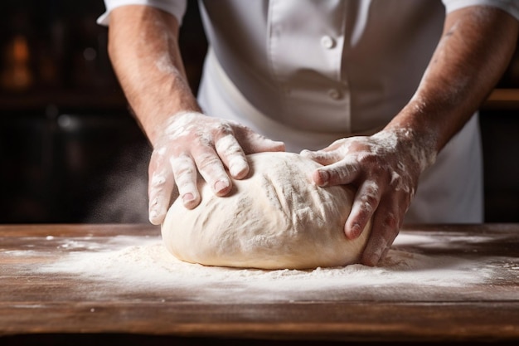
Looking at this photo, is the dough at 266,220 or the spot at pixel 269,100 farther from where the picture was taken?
The spot at pixel 269,100
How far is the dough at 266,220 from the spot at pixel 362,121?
About 0.61 m
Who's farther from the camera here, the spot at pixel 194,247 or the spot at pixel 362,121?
The spot at pixel 362,121
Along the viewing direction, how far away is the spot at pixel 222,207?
About 1.37 m
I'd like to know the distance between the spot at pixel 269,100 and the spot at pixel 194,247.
About 0.65 m
